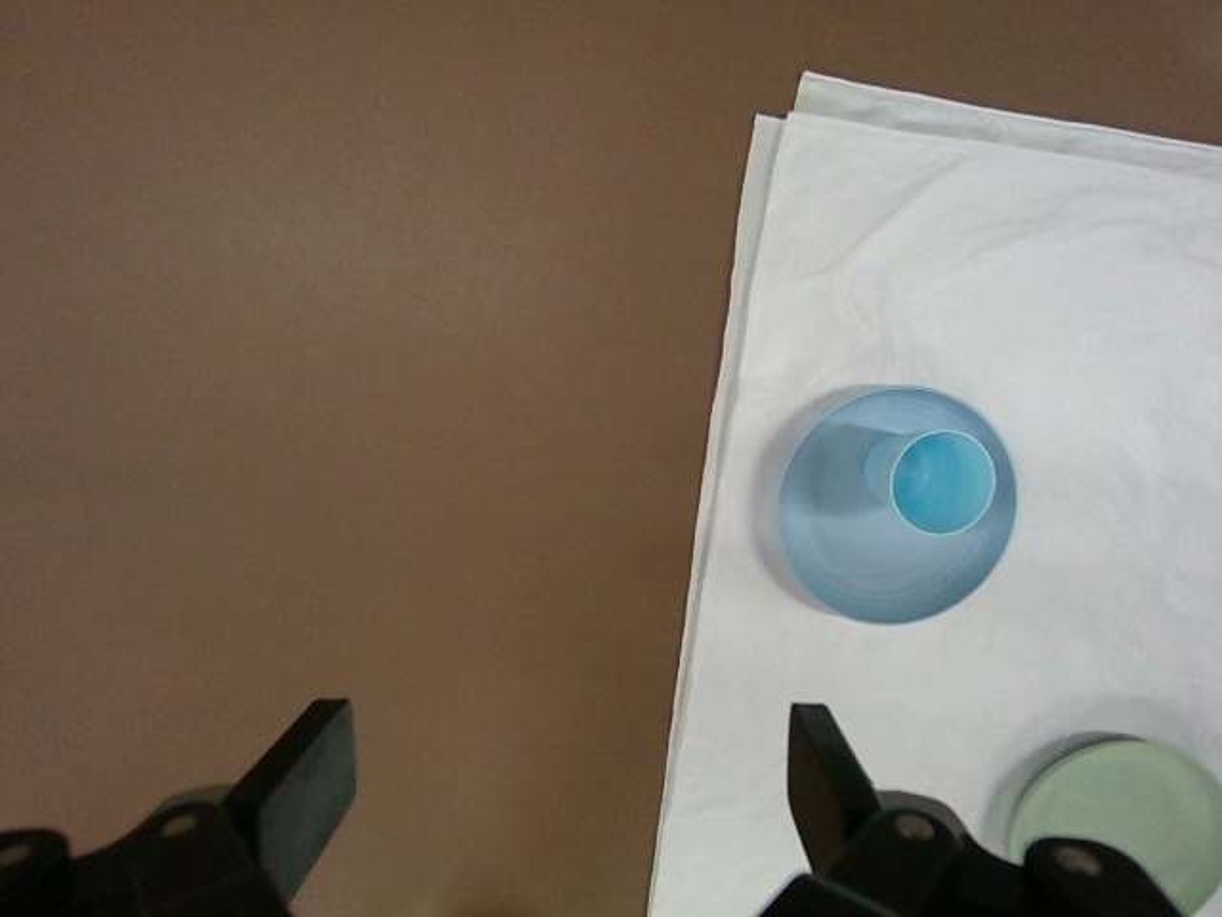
Question: What's the cup @ (936, 478)'s width? Tell me briefly.
Answer: The cup @ (936, 478): about 9.4 cm.

Question: Give me the width of the blue plate @ (875, 572), please. Answer in a sentence.
Answer: I'd estimate 19.4 cm.

Question: distance from the cup @ (936, 478) to the blue plate @ (875, 572)? Tell me briefly.
Answer: Approximately 9.6 cm.

